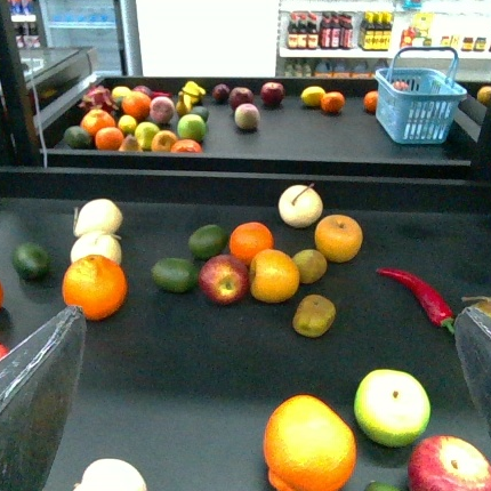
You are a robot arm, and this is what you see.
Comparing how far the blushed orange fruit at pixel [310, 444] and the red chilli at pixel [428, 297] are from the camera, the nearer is the blushed orange fruit.
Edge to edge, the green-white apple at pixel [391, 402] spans 3.2 inches.
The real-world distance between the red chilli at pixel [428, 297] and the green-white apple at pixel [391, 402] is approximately 10.9 inches.
